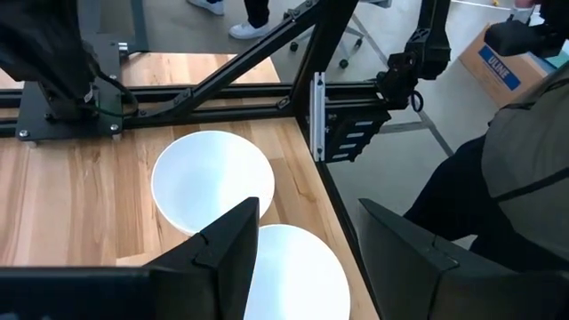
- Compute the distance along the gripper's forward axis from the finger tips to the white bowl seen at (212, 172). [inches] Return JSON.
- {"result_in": 11.4}
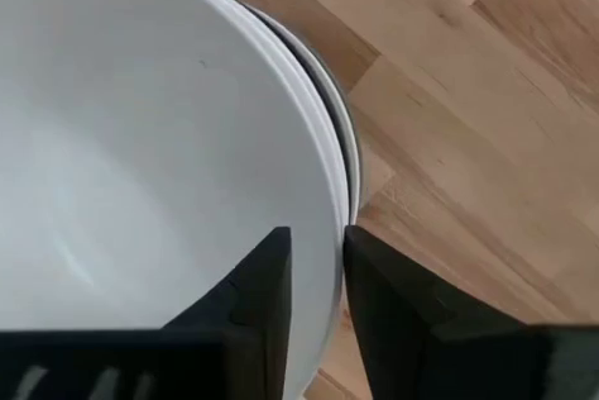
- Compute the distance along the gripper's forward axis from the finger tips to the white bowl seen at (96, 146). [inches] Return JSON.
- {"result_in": 2.2}
